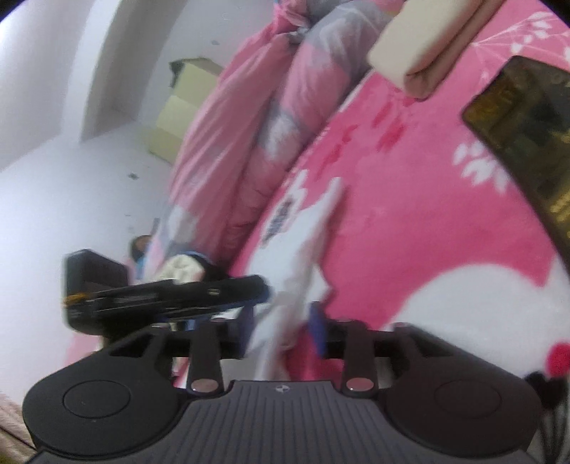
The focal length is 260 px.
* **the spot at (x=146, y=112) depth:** 2599 millimetres
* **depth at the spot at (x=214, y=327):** 96 millimetres
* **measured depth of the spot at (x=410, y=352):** 71 millimetres
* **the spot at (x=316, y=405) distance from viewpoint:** 53 millimetres
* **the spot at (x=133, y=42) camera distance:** 2010 millimetres
